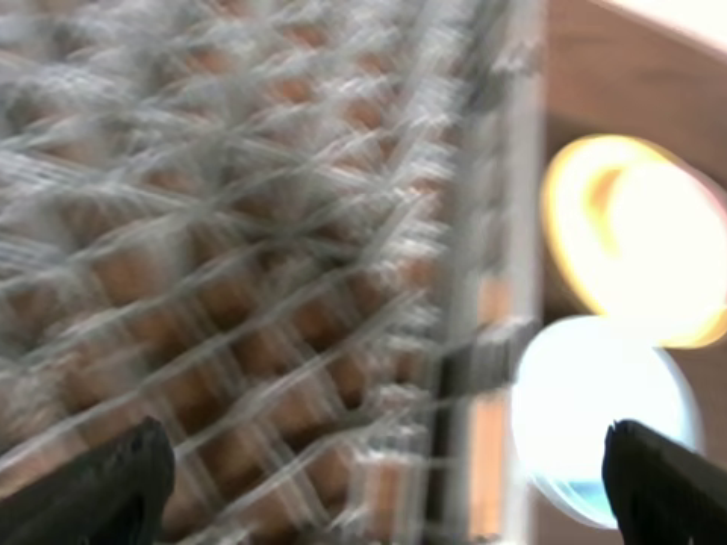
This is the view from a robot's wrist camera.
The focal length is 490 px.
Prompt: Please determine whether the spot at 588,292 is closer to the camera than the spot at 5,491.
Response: No

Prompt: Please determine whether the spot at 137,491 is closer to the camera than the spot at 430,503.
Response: Yes

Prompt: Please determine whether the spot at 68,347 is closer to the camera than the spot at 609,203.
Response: Yes

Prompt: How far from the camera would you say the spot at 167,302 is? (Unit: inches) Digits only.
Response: 10.6

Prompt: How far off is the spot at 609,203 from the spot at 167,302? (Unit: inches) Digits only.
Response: 13.4

